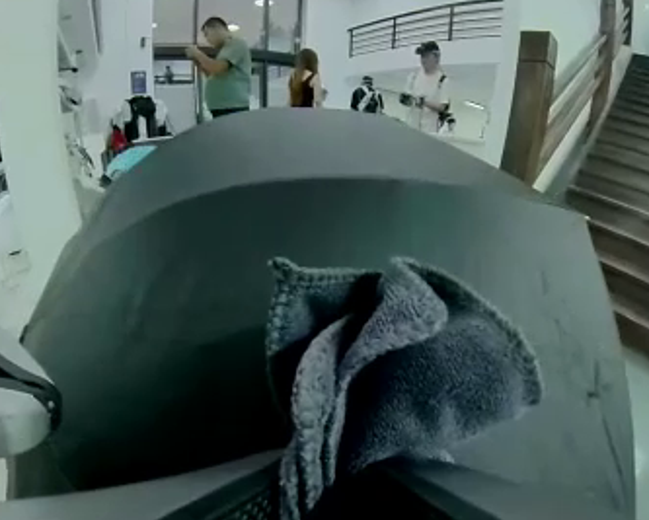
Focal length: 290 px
What's the depth to the spot at (458, 252)? A rough figure will do. 0.18 meters.
What's the depth to the spot at (519, 261)? A rough figure will do. 0.19 meters.
What's the depth to the spot at (501, 197)? A rough figure will do. 0.22 meters.
What's the depth to the spot at (164, 82)? A rough figure will do. 5.55 meters.
